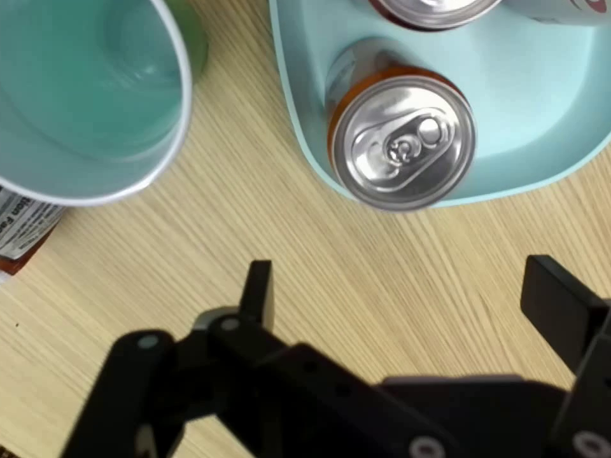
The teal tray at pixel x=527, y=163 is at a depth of 0.275 m.
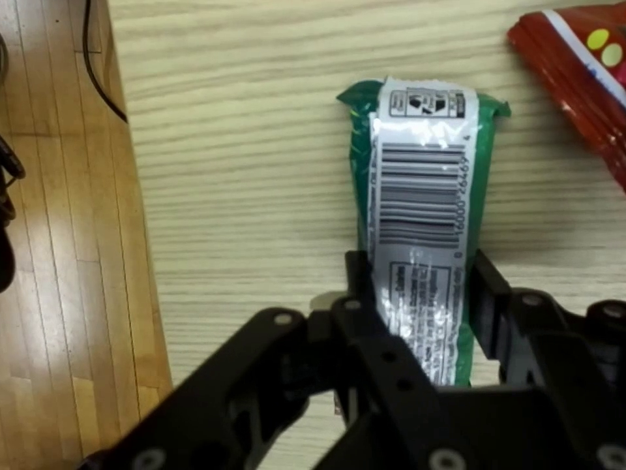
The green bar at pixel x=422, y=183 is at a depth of 0.144 m.
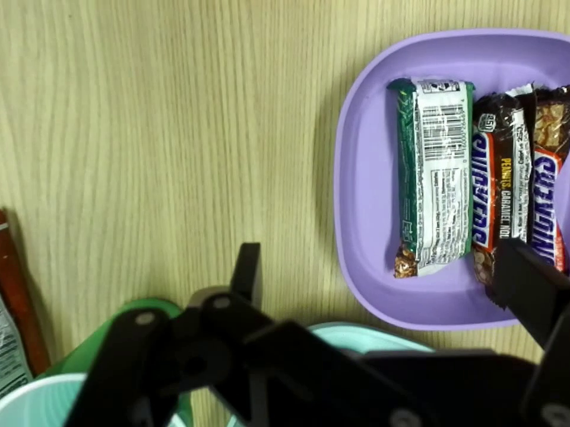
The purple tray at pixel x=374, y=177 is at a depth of 0.284 m.
